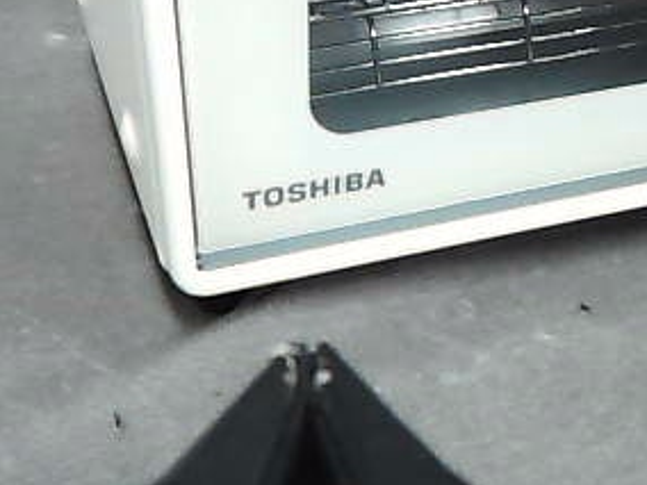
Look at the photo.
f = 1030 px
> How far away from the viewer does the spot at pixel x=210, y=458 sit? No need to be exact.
Maybe 0.10 m.
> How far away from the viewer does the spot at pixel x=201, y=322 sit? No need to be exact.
Maybe 0.32 m.
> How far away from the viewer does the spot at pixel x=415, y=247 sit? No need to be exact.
Maybe 0.32 m.
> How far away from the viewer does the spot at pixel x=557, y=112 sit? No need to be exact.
Maybe 0.31 m.
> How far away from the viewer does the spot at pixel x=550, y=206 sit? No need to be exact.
Maybe 0.32 m.
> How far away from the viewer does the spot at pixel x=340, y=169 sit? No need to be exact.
Maybe 0.30 m.
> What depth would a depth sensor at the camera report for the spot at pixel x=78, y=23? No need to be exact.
0.50 m or so.
